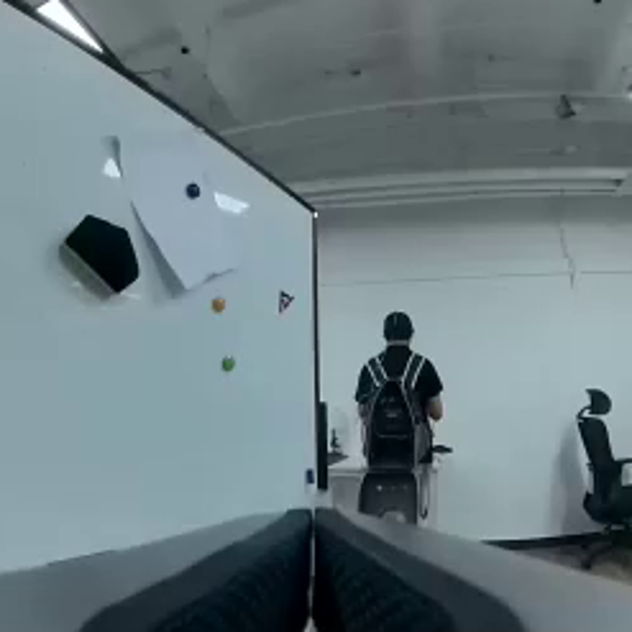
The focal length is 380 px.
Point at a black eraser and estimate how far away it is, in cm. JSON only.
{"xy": [101, 254], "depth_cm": 52.0}
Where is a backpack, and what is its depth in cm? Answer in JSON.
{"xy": [395, 408], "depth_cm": 198.2}
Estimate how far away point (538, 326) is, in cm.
289.0
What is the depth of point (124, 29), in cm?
243.6
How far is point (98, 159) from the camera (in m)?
0.56
